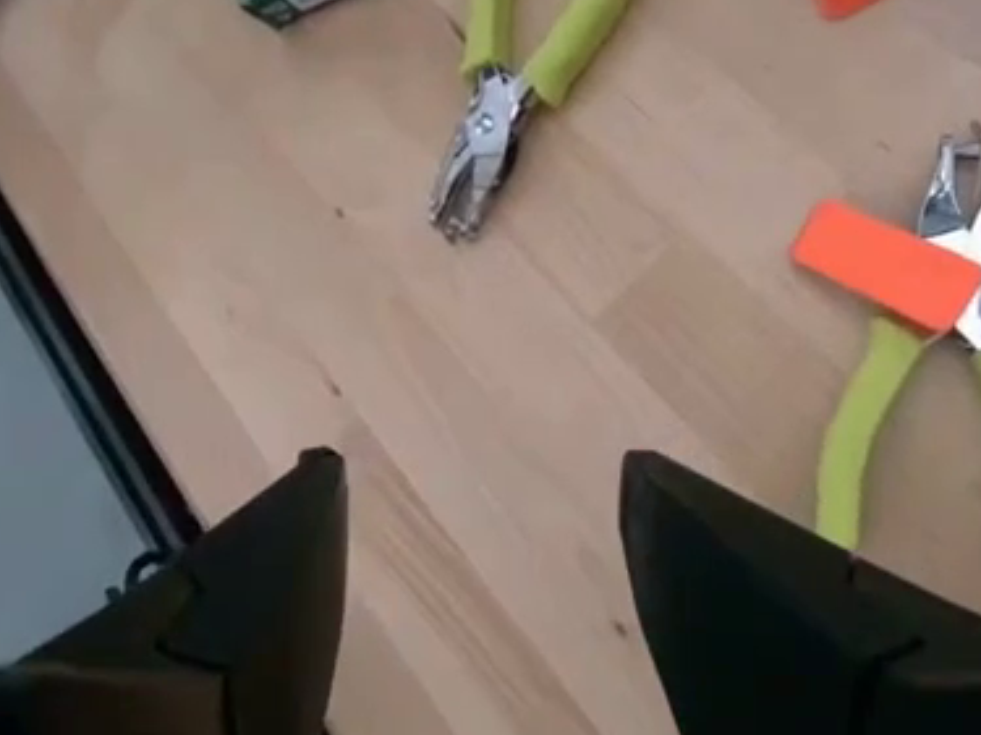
Q1. Camera-to-orange eraser located at <916, 275> range, in meters? Digits only.
A1. 0.242

Q2. How much left-right adjustment before the fingers are lined up with the orange eraser located at <916, 275>, in meters?
A2. 0.133 right

